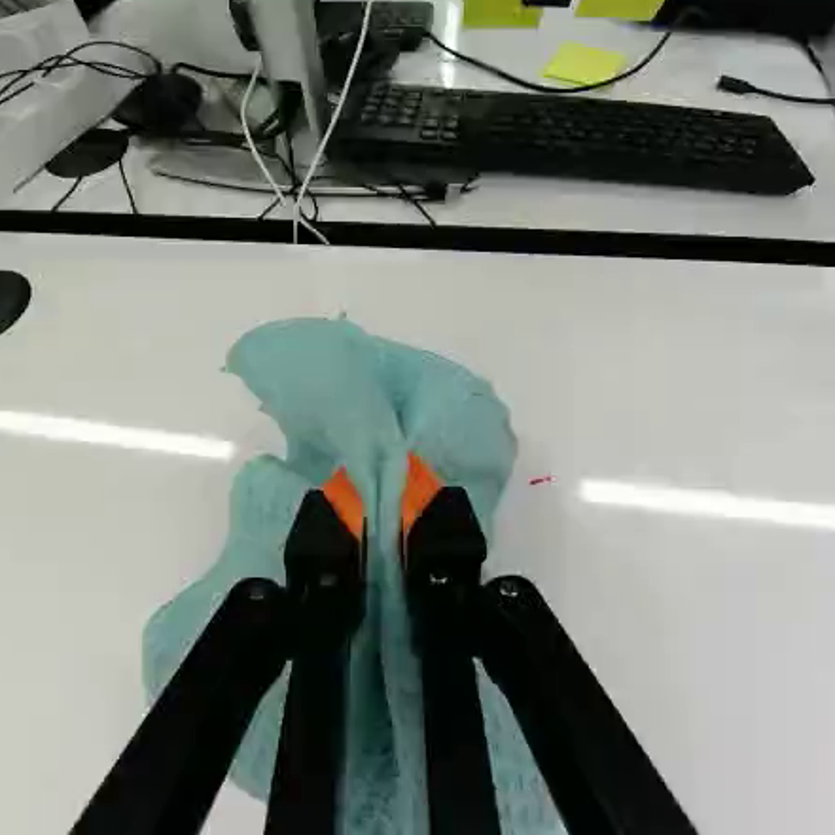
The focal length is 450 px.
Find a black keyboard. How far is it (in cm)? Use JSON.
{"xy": [392, 124], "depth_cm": 43.6}
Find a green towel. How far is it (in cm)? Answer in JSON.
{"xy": [355, 398], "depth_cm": 17.0}
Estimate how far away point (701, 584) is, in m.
0.259
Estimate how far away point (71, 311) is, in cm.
38.3
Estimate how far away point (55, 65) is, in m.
0.485
